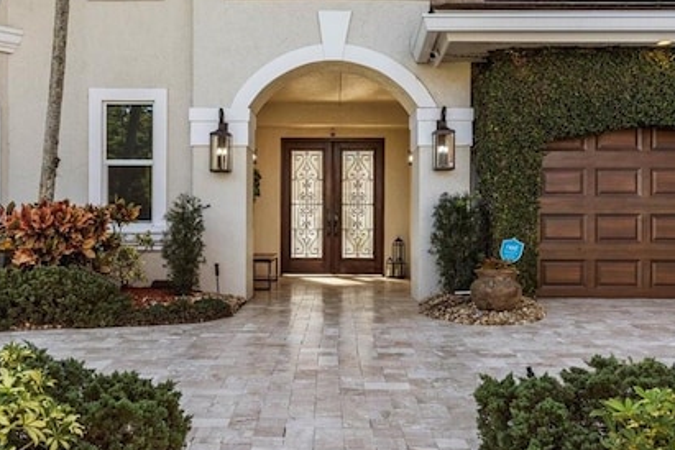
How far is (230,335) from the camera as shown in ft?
22.6

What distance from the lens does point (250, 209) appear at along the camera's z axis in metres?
9.76

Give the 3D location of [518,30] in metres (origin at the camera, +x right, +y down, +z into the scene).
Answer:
(2.28, -2.46, 7.99)

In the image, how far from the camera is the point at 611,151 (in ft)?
30.0

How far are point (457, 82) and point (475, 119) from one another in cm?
60

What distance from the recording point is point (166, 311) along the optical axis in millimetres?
7594

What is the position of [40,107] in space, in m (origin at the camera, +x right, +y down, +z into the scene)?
(-4.55, -1.80, 9.52)

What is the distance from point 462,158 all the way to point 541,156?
3.60ft

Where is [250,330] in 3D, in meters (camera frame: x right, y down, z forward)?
(-0.99, 1.21, 7.16)

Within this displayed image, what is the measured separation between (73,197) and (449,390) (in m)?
7.08

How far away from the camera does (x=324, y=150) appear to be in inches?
523

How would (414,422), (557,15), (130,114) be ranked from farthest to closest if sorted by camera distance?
(130,114) > (557,15) > (414,422)

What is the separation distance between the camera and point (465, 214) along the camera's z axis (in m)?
8.83

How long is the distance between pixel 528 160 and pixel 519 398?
6283 mm

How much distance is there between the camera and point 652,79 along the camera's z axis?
869 centimetres

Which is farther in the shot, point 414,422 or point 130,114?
point 130,114

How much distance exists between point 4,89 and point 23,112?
0.44m

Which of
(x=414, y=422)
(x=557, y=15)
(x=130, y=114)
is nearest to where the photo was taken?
(x=414, y=422)

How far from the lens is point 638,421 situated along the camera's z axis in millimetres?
2140

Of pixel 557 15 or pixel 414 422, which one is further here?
pixel 557 15

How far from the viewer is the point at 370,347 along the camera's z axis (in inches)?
250

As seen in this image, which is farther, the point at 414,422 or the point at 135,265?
the point at 135,265

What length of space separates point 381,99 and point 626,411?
35.5ft
